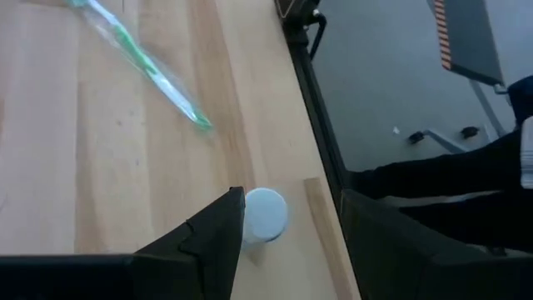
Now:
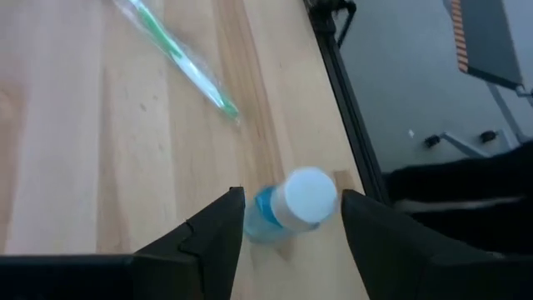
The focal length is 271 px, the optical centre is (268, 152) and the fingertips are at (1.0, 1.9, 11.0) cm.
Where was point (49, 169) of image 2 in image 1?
[27, 180]
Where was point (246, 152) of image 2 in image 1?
[219, 162]
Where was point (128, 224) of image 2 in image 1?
[105, 230]
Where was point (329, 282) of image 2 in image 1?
[297, 285]
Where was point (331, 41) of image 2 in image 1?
[303, 52]
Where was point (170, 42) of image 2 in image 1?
[145, 58]
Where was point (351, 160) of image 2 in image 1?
[320, 168]
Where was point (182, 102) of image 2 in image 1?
[158, 118]
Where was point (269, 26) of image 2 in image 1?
[243, 39]
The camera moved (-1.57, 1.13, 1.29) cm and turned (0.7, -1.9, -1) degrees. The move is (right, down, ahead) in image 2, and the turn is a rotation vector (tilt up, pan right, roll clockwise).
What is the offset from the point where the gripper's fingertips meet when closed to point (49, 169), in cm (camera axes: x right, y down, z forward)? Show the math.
In image 1: (27, 180)
Lens distortion: small
Without the rotation = (27, 180) rotated by (-0.7, 1.9, 1) degrees = (42, 178)
Disparity in y = 178 - 169 = 9 px, too small to triangulate
Estimated depth: about 16.8 cm
Right of the camera: about -13.8 cm
Down from the camera: about 1.1 cm
Offset = (right, down, depth) - fingertips = (-13.8, 1.1, 16.8) - (1.0, 1.9, 11.0) = (-14.8, -0.8, 5.8) cm
Between the fingers? no
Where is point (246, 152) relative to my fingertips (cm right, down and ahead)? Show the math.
In image 1: (219, 162)
Lens distortion: small
Without the rotation = (219, 162) rotated by (-0.7, 1.9, 1) degrees = (228, 164)
Disparity in x = 228 - 246 = -18 px
Pixels from centre = 228 - 268 = -40 px
Depth = (focal length * move right - pixels from centre * move ahead) / disparity = (271 * (-1.57) - (-40) * 1.29) / (-18) = (-425.47 - (-51.6)) / (-18) = -373.87 / (-18) = 20.8 cm
Right of the camera = (x - centre x) * depth / focal length = (246 - 268) * 20.8 / 271 = -1.7 cm
Down from the camera = (y - centre y) * depth / focal length = (152 - 152) * 20.8 / 271 = 0.0 cm
Offset = (right, down, depth) - fingertips = (-1.7, 0.0, 20.8) - (1.0, 1.9, 11.0) = (-2.7, -1.9, 9.8) cm
Between the fingers? no
